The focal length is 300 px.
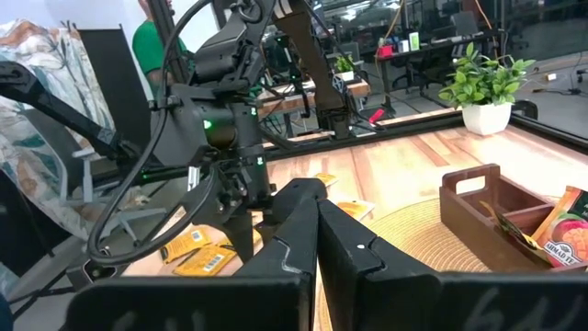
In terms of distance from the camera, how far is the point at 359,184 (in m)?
0.546

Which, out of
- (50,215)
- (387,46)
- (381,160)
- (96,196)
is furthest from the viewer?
(387,46)

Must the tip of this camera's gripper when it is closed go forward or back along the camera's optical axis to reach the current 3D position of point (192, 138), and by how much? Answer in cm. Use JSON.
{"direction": "forward", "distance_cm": 16.1}

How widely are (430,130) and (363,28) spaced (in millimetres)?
3847

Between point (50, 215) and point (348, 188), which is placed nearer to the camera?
point (348, 188)

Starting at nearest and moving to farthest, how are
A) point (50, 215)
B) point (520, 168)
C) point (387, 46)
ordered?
point (520, 168), point (50, 215), point (387, 46)

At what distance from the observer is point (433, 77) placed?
4.267 m

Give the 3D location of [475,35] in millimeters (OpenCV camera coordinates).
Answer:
(2403, -1690, 3890)

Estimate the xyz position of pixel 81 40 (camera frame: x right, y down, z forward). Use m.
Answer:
(-1.924, -1.121, 2.696)

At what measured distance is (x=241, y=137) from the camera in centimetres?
32.1

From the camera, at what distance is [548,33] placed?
12.581 feet

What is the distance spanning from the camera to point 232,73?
32.3 cm

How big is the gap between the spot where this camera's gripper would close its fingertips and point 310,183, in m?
0.231

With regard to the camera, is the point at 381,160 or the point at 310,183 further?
the point at 381,160

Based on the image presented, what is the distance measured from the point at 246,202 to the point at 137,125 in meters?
3.188

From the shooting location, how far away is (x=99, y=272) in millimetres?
401

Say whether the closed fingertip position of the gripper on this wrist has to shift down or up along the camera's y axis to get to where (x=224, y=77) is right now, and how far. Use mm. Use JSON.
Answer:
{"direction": "up", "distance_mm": 111}

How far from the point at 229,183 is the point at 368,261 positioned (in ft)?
0.835

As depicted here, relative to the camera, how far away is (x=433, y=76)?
167.82 inches

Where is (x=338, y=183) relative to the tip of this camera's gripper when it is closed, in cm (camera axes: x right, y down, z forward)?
(7.7, 1.8, 46.0)

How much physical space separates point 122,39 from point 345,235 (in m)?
3.590

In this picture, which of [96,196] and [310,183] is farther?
[96,196]

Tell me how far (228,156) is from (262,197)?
0.059m

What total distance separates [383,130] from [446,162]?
0.759 feet

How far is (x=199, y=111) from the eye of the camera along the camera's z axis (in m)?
0.270

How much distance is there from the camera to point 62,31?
255.8 cm

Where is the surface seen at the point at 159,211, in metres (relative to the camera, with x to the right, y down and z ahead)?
(-1.146, 0.403, 2.567)
